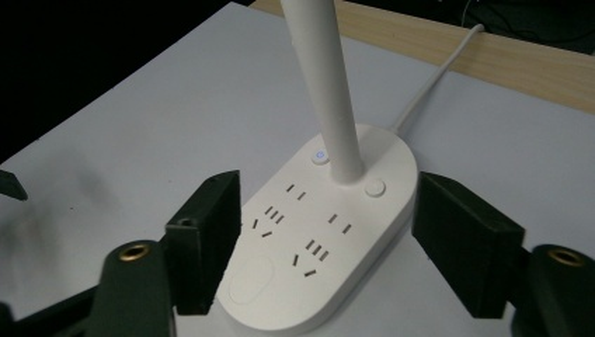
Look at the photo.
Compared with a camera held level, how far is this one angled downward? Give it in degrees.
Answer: 52
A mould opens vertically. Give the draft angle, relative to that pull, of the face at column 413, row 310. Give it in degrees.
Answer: 90
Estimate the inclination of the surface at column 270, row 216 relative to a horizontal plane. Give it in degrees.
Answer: 1
